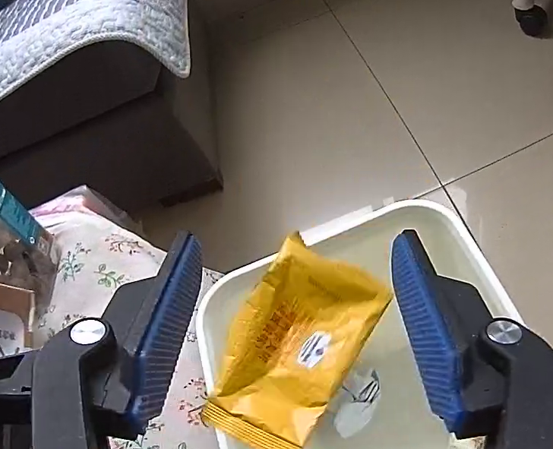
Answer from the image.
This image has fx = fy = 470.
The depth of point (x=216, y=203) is 809 mm.
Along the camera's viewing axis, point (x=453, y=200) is 658 mm out.
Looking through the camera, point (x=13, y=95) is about 561 mm away.
